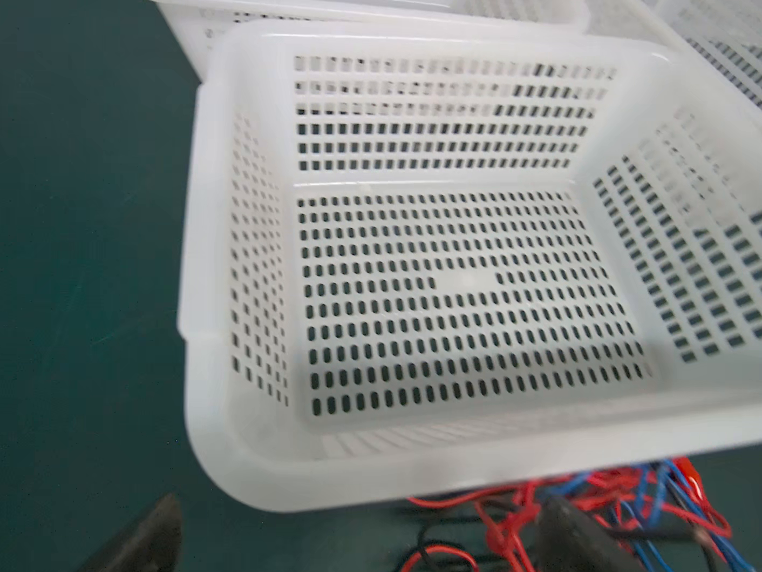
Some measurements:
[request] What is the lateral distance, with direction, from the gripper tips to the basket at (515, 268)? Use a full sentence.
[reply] With respect to the gripper tips, the lateral displacement of the basket at (515, 268) is 0.134 meters to the right.
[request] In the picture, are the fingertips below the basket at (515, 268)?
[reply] Yes.
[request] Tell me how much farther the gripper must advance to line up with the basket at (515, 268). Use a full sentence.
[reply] In the pointing direction, the distance still to close between the jaws and the basket at (515, 268) is 0.218 meters.
